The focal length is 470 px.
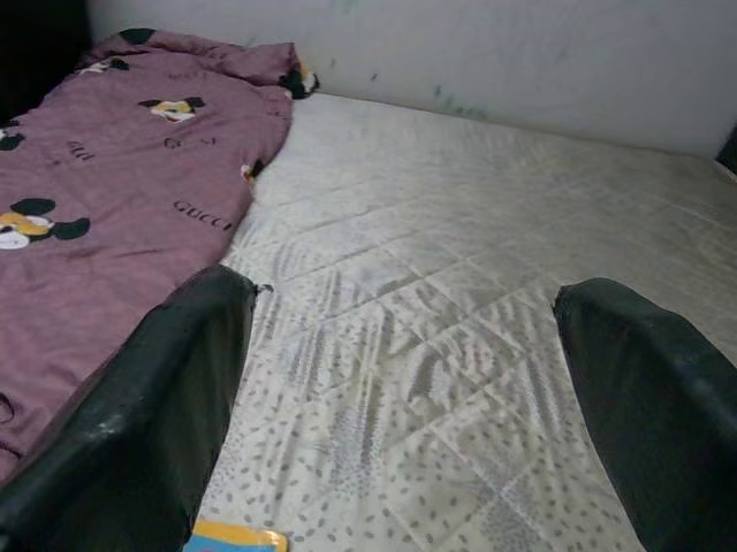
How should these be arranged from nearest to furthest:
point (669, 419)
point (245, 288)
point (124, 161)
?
point (669, 419) → point (245, 288) → point (124, 161)

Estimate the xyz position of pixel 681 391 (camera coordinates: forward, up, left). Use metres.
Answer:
(0.065, -0.016, -0.043)

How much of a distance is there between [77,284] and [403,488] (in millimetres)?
454

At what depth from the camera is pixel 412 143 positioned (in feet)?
3.787

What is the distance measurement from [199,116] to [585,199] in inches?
34.02

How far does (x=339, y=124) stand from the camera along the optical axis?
117.6cm

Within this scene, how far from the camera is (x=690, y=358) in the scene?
67 mm

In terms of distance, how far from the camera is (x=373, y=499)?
1.469 ft

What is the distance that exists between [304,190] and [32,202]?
429 millimetres

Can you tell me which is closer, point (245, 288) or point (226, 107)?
point (245, 288)

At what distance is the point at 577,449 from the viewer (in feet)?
1.723

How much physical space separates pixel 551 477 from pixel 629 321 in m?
0.486

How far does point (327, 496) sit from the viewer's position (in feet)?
1.459

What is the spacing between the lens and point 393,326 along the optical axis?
638mm

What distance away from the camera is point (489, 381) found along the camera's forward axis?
1.920ft

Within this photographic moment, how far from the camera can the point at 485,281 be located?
2.454ft

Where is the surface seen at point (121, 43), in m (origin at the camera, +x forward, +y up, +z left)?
(1.227, 0.597, 0.645)

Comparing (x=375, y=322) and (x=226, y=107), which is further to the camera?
(x=226, y=107)

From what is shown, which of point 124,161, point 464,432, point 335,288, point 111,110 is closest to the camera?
point 464,432

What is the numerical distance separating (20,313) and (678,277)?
1.006m

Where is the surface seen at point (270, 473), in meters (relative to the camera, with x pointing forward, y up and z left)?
(0.454, -0.194, 0.095)

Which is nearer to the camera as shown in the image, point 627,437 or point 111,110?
point 627,437

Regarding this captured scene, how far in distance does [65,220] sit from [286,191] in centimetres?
35.6
